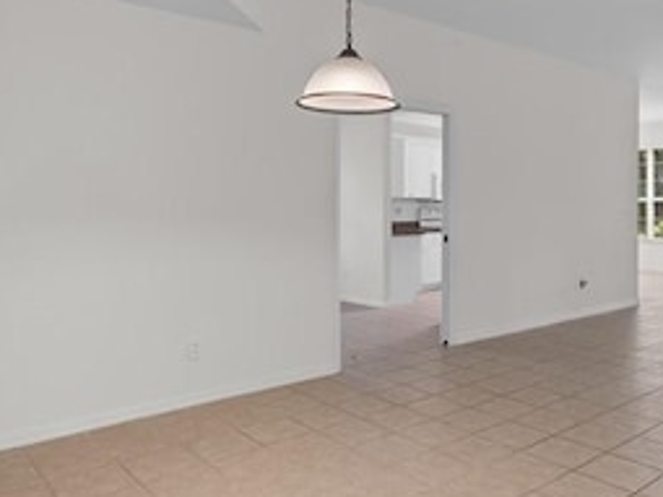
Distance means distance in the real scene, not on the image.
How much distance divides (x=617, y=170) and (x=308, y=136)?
15.1ft

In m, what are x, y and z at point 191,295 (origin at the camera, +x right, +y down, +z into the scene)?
(-0.84, 0.29, 4.18)

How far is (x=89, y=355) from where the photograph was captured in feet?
12.6

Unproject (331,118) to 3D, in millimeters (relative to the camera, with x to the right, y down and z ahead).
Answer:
(44, -960, 4691)

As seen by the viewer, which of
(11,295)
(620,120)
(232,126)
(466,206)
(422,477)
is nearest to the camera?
(422,477)

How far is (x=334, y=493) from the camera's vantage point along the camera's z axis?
2.86 metres

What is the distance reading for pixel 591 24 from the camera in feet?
17.4

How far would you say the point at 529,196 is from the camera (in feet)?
20.6

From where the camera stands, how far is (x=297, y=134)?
4.57 meters

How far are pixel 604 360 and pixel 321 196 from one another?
2.66 metres

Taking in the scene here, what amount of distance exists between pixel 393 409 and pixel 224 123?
2.13m

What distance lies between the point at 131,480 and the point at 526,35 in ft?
16.1

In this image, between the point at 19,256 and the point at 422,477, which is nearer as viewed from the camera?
the point at 422,477

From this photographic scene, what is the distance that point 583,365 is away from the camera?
4.85m

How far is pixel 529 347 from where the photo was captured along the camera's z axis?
18.1ft

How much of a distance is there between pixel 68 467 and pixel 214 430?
75 centimetres

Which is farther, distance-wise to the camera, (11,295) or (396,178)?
(396,178)

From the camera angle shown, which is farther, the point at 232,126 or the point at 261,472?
the point at 232,126

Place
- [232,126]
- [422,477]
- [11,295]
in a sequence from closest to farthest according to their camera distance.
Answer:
[422,477] → [11,295] → [232,126]

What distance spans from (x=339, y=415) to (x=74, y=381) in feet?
4.96

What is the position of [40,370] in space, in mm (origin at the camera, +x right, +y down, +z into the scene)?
(-1537, 660, 3704)

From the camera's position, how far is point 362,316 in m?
7.27

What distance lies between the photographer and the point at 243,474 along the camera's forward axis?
311 centimetres
